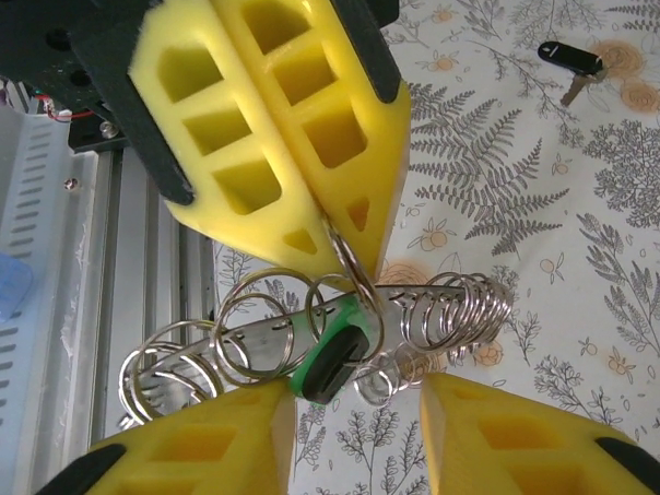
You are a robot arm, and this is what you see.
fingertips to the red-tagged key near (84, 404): red-tagged key not visible
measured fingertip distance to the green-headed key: 15 millimeters
